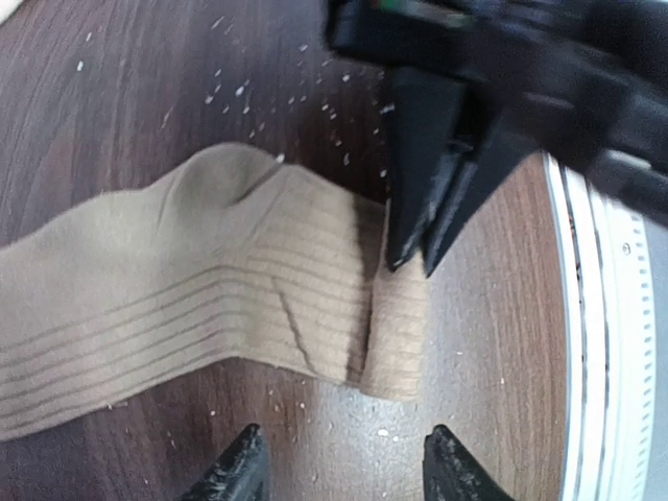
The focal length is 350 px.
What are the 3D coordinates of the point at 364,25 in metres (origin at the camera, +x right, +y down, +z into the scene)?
(0.006, -0.064, 0.081)

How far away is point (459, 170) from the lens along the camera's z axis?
4.24 inches

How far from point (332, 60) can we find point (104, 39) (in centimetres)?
12.7

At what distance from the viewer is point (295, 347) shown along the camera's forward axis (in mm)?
137

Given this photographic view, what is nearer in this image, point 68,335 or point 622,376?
point 68,335

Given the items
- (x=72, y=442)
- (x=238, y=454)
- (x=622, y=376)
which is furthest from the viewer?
(x=622, y=376)

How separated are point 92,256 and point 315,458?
12.5 centimetres

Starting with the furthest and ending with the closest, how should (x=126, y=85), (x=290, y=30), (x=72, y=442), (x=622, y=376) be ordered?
(x=622, y=376) > (x=290, y=30) > (x=126, y=85) > (x=72, y=442)

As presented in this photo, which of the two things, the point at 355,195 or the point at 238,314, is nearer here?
the point at 238,314

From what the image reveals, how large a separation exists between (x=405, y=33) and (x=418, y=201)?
0.06 meters

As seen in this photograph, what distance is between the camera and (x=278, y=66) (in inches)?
6.17

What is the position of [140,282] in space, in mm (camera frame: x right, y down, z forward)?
(-80, 8, 122)

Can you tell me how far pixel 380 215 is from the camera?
15.7 centimetres

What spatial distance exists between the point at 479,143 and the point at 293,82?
4.05 inches

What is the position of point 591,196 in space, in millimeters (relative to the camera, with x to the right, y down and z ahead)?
(181, -47, 210)

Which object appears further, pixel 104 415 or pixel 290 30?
pixel 290 30

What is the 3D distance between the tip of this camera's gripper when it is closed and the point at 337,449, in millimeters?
50

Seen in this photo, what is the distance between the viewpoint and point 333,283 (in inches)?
5.76

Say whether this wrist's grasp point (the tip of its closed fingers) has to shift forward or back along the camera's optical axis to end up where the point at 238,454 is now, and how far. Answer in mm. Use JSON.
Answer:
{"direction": "back", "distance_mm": 20}

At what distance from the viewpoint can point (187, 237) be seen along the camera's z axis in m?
0.13

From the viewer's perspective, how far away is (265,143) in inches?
5.84

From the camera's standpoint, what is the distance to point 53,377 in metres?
0.10

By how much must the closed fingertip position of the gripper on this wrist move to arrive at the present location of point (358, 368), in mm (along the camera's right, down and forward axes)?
(5, -8, 49)

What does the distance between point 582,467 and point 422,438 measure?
0.14 meters

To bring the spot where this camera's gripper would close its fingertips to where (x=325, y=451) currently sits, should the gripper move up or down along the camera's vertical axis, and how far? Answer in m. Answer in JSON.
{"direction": "down", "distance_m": 0.027}

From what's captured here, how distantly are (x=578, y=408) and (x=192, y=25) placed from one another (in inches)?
12.66

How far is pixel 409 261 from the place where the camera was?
0.13 meters
